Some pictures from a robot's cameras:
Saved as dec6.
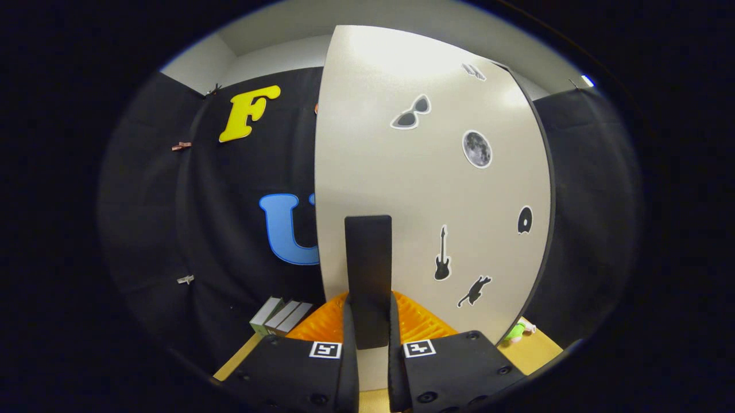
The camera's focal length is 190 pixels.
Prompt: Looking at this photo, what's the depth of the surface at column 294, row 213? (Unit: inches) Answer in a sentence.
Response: The surface at column 294, row 213 appears at a camera distance of 26.1 inches.

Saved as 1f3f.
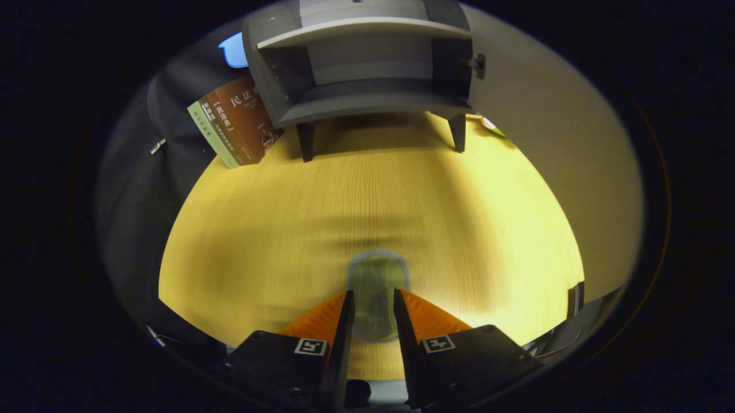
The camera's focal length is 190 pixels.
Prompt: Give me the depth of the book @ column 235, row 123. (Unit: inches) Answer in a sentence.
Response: Measured from the camera, the book @ column 235, row 123 is 11.2 inches away.

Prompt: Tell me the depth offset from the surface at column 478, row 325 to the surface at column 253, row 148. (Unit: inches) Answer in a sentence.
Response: The extra depth of the surface at column 253, row 148 over the surface at column 478, row 325 is 7.7 inches.

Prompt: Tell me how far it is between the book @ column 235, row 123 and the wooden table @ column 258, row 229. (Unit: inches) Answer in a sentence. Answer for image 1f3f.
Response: As the crow flies, the book @ column 235, row 123 to the wooden table @ column 258, row 229 is 11.0 inches.

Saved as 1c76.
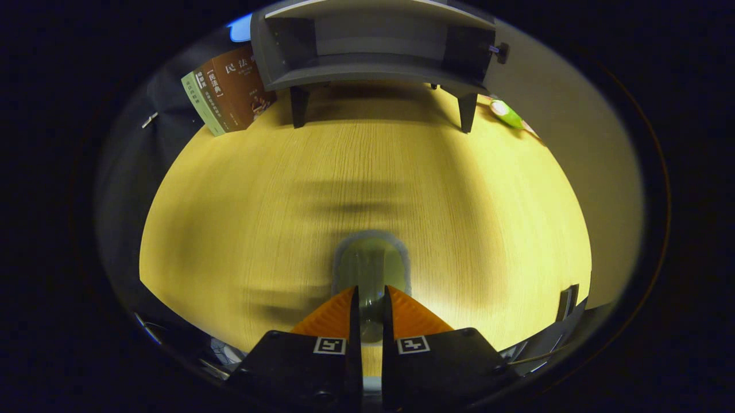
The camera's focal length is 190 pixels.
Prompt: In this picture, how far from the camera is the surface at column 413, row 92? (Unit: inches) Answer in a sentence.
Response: The range from the camera to the surface at column 413, row 92 is 15.1 inches.

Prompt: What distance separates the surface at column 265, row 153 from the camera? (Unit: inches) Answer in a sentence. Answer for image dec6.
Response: The z-distance from the camera to the surface at column 265, row 153 is 25.1 inches.

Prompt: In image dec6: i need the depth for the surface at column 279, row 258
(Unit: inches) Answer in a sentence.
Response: The surface at column 279, row 258 is at a depth of 25.6 inches.

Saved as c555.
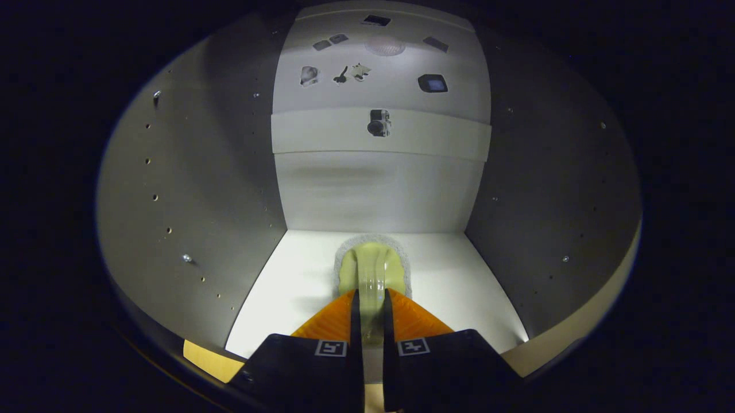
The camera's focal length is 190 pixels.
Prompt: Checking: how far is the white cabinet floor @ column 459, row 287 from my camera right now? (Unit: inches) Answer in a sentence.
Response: From the lens, the white cabinet floor @ column 459, row 287 is about 8.0 inches away.

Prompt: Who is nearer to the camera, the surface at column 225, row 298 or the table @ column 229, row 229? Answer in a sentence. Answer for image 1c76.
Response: Of the two, the surface at column 225, row 298 and the table @ column 229, row 229, the one nearest the camera is the surface at column 225, row 298.

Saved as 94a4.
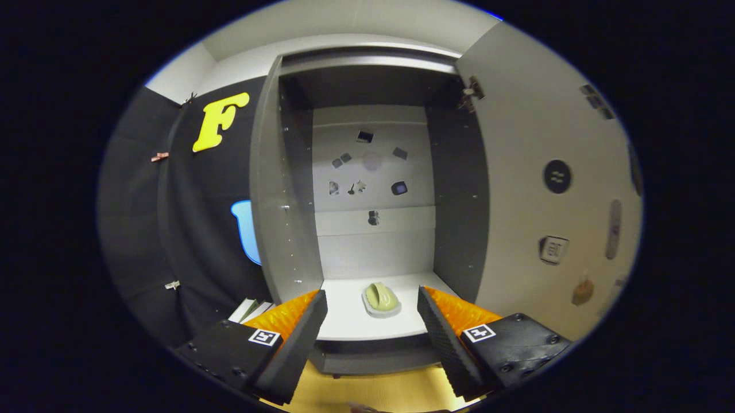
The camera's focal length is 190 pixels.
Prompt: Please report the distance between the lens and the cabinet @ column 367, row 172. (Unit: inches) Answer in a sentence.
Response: Seen from the camera, the cabinet @ column 367, row 172 lies at a depth of 20.6 inches.

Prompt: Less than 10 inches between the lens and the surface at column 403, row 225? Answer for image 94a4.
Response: No.

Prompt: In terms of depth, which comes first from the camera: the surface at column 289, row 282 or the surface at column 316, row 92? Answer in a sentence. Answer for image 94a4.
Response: Comparing the surface at column 289, row 282 with the surface at column 316, row 92, the nearer to the camera is the surface at column 289, row 282.

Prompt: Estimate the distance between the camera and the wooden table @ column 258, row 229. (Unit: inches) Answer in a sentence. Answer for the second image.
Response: From where the picture was taken, the wooden table @ column 258, row 229 is about 11.0 inches away.

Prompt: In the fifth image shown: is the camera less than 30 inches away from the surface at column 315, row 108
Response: Yes.

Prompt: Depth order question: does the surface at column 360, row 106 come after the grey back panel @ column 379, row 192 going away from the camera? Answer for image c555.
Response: No.

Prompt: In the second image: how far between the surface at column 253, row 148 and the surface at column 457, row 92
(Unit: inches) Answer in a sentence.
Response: In the real scene, the surface at column 253, row 148 and the surface at column 457, row 92 are separated by 19.1 inches, point to point.

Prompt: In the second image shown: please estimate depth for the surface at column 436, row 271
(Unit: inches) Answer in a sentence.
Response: Relative to the camera, the surface at column 436, row 271 sits at a depth of 8.7 inches.

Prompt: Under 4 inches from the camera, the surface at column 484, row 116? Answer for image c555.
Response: No.

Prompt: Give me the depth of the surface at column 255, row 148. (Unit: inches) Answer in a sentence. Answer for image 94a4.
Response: The depth of the surface at column 255, row 148 is 8.3 inches.

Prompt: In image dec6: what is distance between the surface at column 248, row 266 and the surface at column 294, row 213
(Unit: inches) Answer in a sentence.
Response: Between the surface at column 248, row 266 and the surface at column 294, row 213, the distance is 12.7 inches.

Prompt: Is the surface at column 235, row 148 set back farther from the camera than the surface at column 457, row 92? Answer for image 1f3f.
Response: Yes.

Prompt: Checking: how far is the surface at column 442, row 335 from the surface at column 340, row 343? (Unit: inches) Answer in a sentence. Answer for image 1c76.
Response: A string stretched from the surface at column 442, row 335 to the surface at column 340, row 343 would measure 1.9 inches.

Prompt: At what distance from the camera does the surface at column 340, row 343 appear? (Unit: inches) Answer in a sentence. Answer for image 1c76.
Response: The camera sees the surface at column 340, row 343 at a depth of 2.6 inches.

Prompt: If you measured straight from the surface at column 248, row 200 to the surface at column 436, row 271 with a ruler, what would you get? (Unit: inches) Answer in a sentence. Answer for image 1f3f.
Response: From the surface at column 248, row 200 to the surface at column 436, row 271 it is 14.4 inches.

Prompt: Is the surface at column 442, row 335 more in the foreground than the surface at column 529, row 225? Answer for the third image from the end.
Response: Yes.

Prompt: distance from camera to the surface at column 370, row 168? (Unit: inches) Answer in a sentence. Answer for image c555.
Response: The surface at column 370, row 168 has a depth from the camera of 10.7 inches.

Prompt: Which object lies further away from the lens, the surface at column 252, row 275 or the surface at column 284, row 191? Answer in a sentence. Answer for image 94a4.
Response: Between the surface at column 252, row 275 and the surface at column 284, row 191, the object deeper in the scene is the surface at column 252, row 275.

